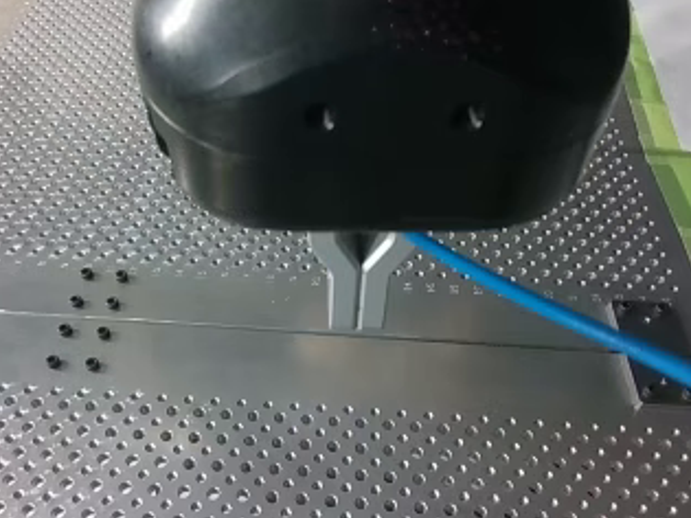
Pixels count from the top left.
(1) Guess how far the spot at (681, 420) is from the lens. Give it in inches. Digits only.
Solution: 20.0
(2) How far is the spot at (156, 260) from me, looking through this camera (inches)? Digits only.
Solution: 22.9
(3) Estimate, in the real 3D scene, the distance from the spot at (681, 420) to the spot at (547, 494). Give it in inches. Digits only.
Solution: 5.0
(4) Looking at this photo, would you say the spot at (108, 40) is nearer to the camera than the spot at (547, 494)? Write 1 for yes and 0 for no.
Solution: 0
(5) Please give distance of the spot at (55, 389) from the spot at (108, 40). Give it in inches. Digits only.
Solution: 19.6
(6) Say whether the spot at (641, 209) is located less than 12 in from the camera that shot this. Write 1 for yes and 0 for no.
Solution: 0
(7) If I'm looking through this camera, how far away is the spot at (55, 389) (inches)? Digits only.
Solution: 19.3
